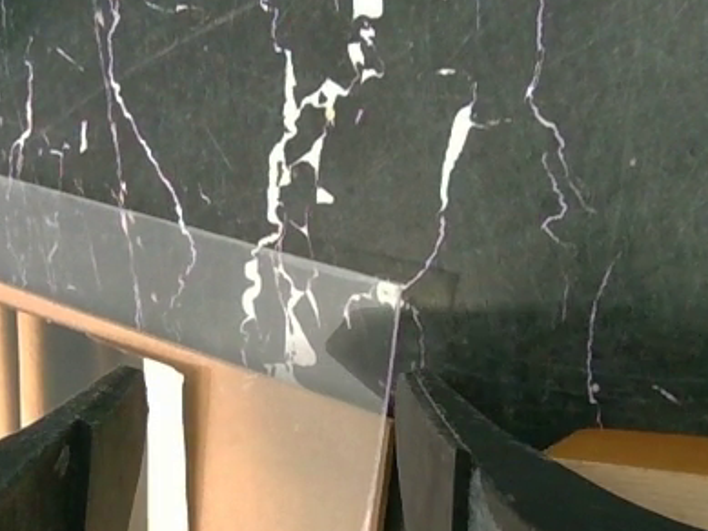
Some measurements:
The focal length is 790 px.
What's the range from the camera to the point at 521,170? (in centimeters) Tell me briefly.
The point at 521,170 appears at a camera distance of 14.0 cm.
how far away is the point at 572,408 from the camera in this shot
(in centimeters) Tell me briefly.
From where the picture was taken, the point at 572,408 is about 13.7 cm away.
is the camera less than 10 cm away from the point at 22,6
No
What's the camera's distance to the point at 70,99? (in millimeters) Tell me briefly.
Along the camera's viewing axis, the point at 70,99 is 219 mm out.
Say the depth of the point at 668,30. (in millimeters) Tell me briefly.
The distance from the camera to the point at 668,30 is 124 mm.
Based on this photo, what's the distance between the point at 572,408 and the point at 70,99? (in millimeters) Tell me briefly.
distance from the point at 572,408 to the point at 70,99 is roughly 160 mm
